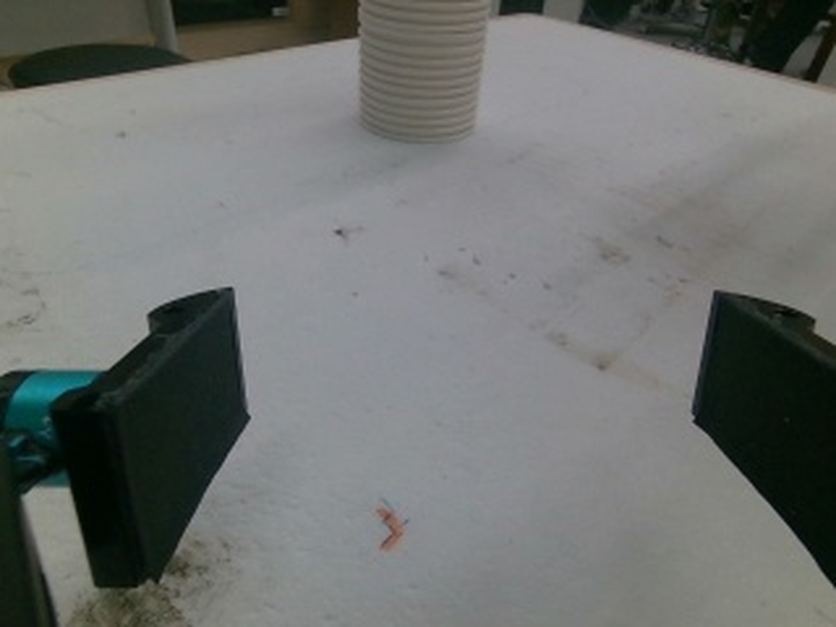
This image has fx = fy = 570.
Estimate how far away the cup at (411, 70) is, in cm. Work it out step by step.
Real size ≈ 6.8 cm
Edges: (361, 70), (482, 70)
Apparent size = 482 - 361 = 121 px
Distance = focal length × real size / apparent size = 570 × 6.8 / 121 = 32.0 cm
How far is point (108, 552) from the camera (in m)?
0.068
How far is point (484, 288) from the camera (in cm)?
21.9
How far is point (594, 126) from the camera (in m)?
0.376
